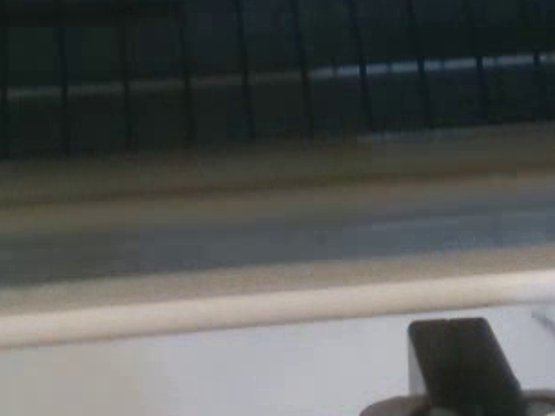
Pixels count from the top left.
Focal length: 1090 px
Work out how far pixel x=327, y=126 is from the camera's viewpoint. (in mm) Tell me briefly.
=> In camera coordinates, pixel x=327, y=126 has a depth of 454 mm.
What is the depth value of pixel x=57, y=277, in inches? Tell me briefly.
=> Pixel x=57, y=277 has a depth from the camera of 16.5 in.
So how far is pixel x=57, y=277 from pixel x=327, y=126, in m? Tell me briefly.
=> The distance separating pixel x=57, y=277 and pixel x=327, y=126 is roughly 0.126 m.
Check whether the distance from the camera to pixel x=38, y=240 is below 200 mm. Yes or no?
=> no
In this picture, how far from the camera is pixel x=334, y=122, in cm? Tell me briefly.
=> From where the picture was taken, pixel x=334, y=122 is about 45.4 cm away.
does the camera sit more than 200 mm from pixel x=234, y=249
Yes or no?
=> yes
